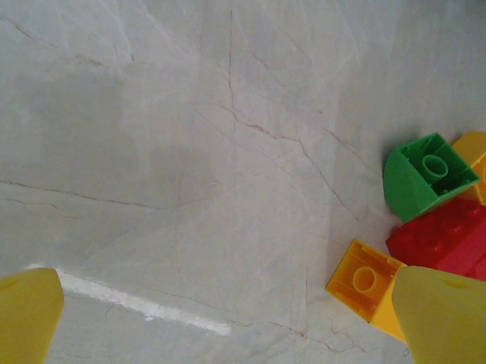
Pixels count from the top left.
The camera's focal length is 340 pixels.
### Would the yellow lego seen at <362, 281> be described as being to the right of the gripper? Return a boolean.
true

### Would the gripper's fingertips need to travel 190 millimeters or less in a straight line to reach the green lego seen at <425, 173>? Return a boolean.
true

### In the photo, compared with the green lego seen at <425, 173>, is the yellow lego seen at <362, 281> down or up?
down

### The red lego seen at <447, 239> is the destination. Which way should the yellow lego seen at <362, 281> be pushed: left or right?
right

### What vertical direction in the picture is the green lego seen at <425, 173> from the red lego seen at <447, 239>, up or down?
up

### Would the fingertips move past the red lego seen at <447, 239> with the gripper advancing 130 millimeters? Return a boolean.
true

